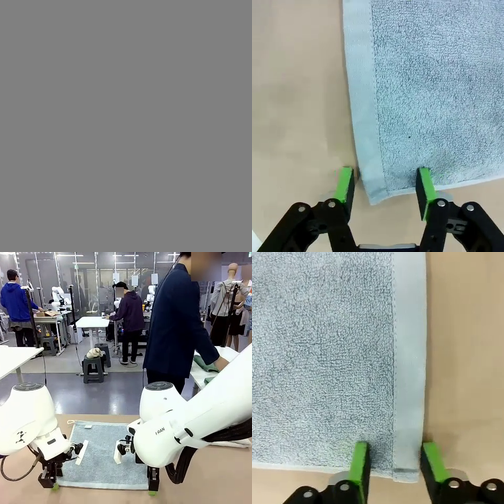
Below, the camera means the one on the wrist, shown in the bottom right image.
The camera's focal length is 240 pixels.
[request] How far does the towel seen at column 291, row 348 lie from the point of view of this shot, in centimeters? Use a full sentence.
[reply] The distance between the lens and the towel seen at column 291, row 348 is 13.9 cm.
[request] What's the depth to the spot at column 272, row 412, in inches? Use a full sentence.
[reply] The range from the camera to the spot at column 272, row 412 is 6.0 in.
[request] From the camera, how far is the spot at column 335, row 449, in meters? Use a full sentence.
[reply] The range from the camera to the spot at column 335, row 449 is 0.156 m.
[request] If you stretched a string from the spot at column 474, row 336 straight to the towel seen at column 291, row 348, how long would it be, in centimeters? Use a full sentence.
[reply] The estimated distance from the towel seen at column 291, row 348 to the spot at column 474, row 336 is 10.7 cm.
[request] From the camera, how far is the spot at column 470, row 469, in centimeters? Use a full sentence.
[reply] From where the picture was taken, the spot at column 470, row 469 is about 14.9 cm away.
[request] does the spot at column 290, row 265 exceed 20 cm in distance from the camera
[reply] no
